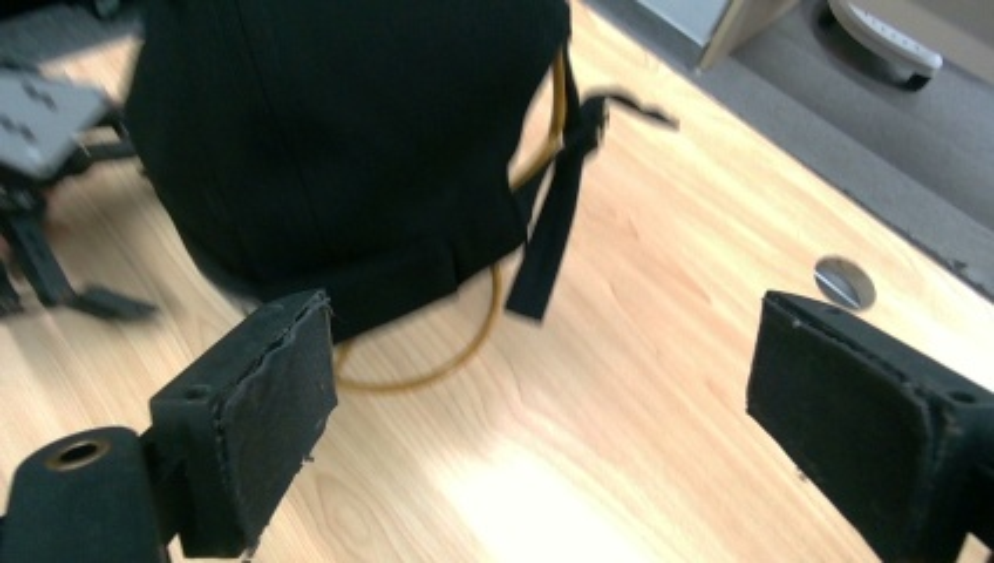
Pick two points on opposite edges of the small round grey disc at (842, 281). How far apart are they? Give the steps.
Real size ≈ 5.0 cm
Endpoints: (817, 263), (871, 303)
Size in pixels = √((871 − 817)² + (303 − 263)²) = 67 px
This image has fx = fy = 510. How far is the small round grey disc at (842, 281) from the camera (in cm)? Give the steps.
Depth = focal length × real size / size in pixels = 510 × 5.0 / 67 = 38.1 cm
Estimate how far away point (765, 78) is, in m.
1.500
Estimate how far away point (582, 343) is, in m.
0.346
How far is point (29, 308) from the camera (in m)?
0.309
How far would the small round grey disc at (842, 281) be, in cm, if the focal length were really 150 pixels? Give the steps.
Depth = focal length × real size / size in pixels = 150 × 5.0 / 67 = 11.2 cm
